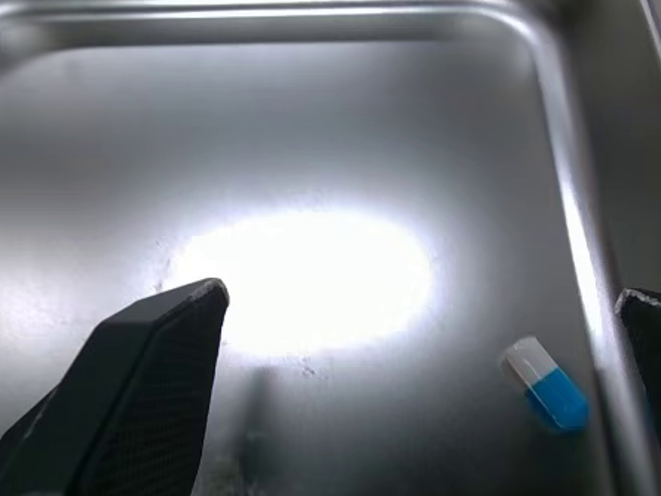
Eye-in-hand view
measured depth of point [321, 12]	15.6 cm.
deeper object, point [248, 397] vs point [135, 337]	Point [248, 397].
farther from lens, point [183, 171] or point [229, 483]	Point [183, 171].
